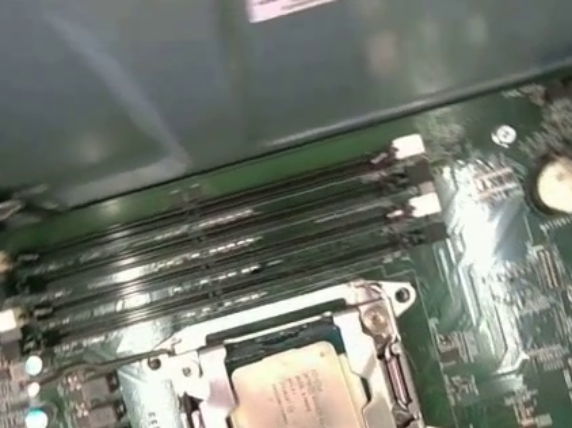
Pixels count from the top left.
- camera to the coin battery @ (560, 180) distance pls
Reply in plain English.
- That's 19.6 cm.
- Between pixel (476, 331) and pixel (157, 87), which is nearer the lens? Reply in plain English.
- Pixel (157, 87), I think.
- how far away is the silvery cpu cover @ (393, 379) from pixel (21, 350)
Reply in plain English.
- Roughly 13.0 cm.
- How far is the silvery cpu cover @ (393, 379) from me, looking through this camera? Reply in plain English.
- The depth is 18.8 cm.
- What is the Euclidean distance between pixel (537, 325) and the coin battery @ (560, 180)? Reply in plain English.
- Just about 5.3 cm.
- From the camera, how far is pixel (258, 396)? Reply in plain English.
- Looks like 18.4 cm.
